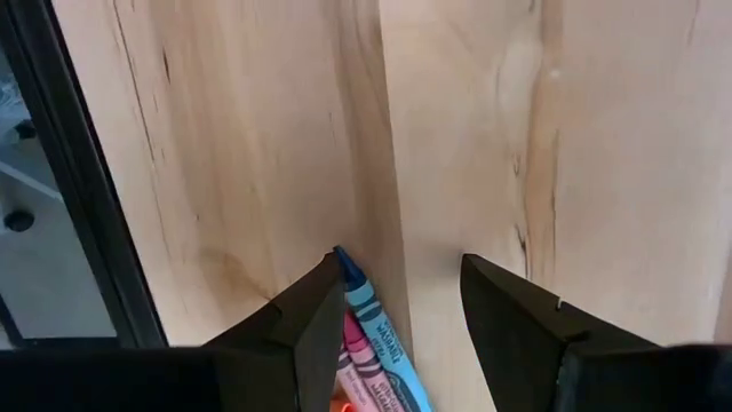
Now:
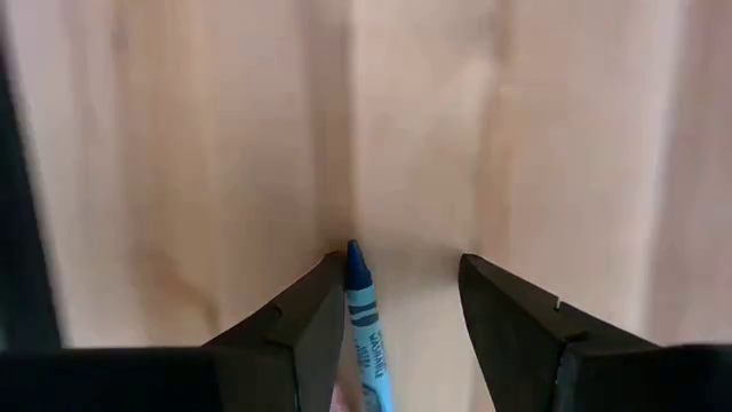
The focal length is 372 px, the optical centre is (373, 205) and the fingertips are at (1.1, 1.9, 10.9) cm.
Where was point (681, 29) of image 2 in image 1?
out of view
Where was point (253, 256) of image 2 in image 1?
[303, 253]
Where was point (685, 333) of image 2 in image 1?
out of view
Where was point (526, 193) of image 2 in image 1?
[579, 186]
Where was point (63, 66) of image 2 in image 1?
[123, 87]
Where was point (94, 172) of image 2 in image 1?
[159, 182]
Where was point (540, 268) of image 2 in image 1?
[596, 262]
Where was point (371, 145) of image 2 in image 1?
[407, 146]
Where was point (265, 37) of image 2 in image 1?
[297, 41]
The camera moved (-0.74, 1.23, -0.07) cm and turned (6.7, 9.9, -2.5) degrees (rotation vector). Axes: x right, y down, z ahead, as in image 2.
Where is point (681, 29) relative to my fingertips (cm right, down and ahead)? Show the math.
Same point in image 1: out of view, so can't triangulate
Depth by eye ≈ 9.8 cm
Right of the camera = (x − centre x) × depth ÷ focal length = (681 − 373) × 9.8 ÷ 372 = 8.1 cm
Down from the camera = (y − centre y) × depth ÷ focal length = (29 − 205) × 9.8 ÷ 372 = -4.6 cm
From the fingertips = (right, down, depth) − fingertips = (8.1, -4.6, 9.8) − (1.1, 1.9, 10.9) = (7.0, -6.5, -1.1) cm
Between the fingers? no
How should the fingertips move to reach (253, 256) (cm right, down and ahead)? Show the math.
Same point in image 1: (303, 253)
Lens distortion: small
With the camera's turn undone = (303, 253) rotated by (-6.7, -9.9, 2.5) degrees = (228, 297)
Disparity in y = 297 − 256 = 41 px
Pixels from centre = 297 − 205 = 92 px
Depth = (focal length × move down − pixels from centre × move ahead) ÷ disparity = (372 × 1.23 − 92 × (-0.07)) ÷ 41 = (457.56 − (-6.44)) ÷ 41 = 464 ÷ 41 = 11.3 cm
Right of the camera = (x − centre x) × depth ÷ focal length = (253 − 373) × 11.3 ÷ 372 = -3.6 cm
Down from the camera = (y − centre y) × depth ÷ focal length = (256 − 205) × 11.3 ÷ 372 = 1.5 cm
From the fingertips = (right, down, depth) − fingertips = (-3.6, 1.5, 11.3) − (1.1, 1.9, 10.9) = (-4.7, -0.4, 0.4) cm
Between the fingers? maybe
